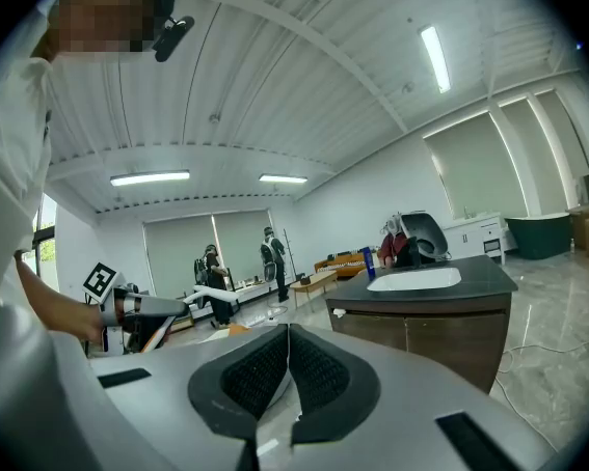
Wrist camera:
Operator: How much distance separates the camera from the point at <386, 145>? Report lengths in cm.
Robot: Close to 302.3 cm.
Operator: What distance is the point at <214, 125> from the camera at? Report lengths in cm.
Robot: 173.5 cm.
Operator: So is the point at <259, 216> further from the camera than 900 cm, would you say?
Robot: No.
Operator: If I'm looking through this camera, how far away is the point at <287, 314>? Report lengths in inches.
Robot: 99.2 in.
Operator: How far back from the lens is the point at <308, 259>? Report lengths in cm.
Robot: Roughly 530.1 cm from the viewpoint.
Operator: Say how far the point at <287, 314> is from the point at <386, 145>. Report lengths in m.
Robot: It's about 4.096 m.
